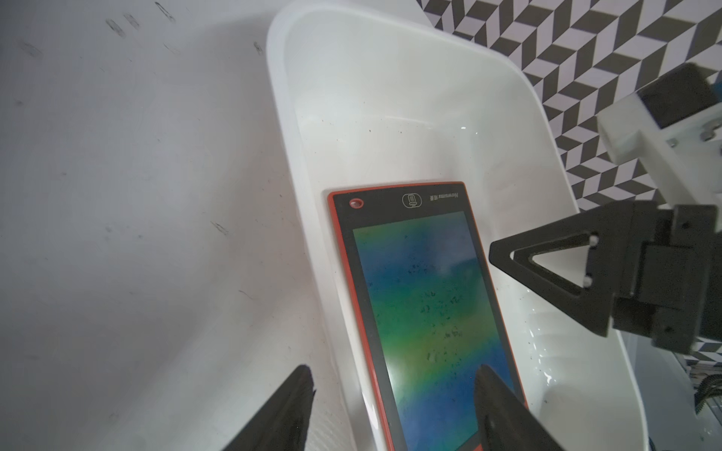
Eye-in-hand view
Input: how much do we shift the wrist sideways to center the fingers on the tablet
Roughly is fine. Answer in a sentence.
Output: The lateral offset of the tablet from the gripper fingertips is 0.04 m to the right.
